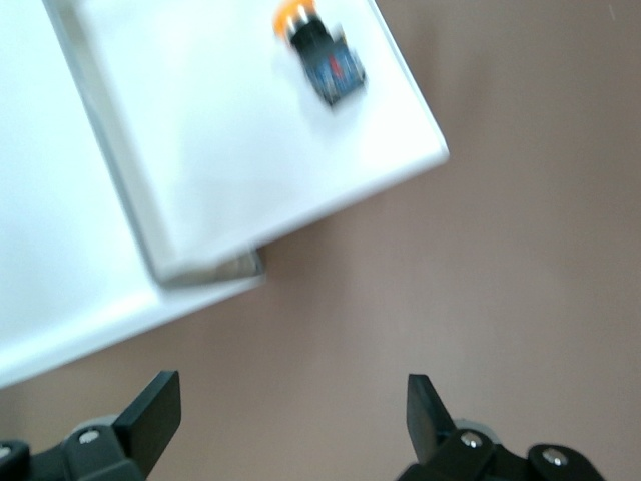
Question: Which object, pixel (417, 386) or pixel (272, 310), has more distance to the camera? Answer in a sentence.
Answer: In this photo, of pixel (417, 386) and pixel (272, 310), the more distant one is pixel (272, 310).

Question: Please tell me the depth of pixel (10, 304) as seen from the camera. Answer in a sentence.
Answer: The distance between the lens and pixel (10, 304) is 30.4 cm.

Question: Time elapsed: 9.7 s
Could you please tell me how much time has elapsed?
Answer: 9.7 seconds

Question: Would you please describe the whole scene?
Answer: A white, flat-surfaced structure with a raised upper part fills the upper left, and a small blurry object with an orange end and a dark body rests on it. The rest of the background is a plain brownish surface. Two black gripper fingers with silver screws reach in from the bottom edge.

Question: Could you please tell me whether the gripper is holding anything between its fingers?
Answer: No, there is nothing between the gripper's fingers.

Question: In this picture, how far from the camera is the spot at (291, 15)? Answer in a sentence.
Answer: The picture puts the spot at (291, 15) at a depth of 29.1 cm.

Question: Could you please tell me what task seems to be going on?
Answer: The gripper may be moving toward or away from a small object on a white surface, but the exact task isn't clear.

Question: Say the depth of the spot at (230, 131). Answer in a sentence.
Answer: Relative to the camera, the spot at (230, 131) sits at a depth of 31.4 cm.

